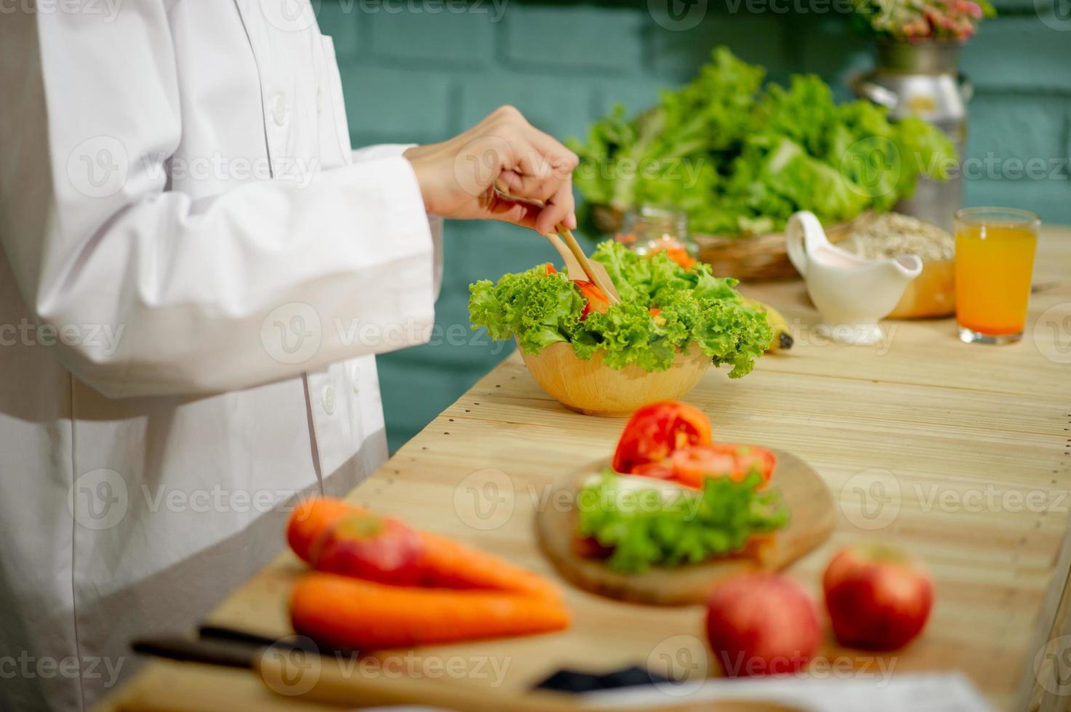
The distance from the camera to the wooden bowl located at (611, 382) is 1.24 metres.
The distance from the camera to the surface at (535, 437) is 1.24 metres.
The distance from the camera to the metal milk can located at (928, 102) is 1.74 metres.
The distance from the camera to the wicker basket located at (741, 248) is 1.61 metres.
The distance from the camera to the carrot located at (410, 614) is 0.98 metres.
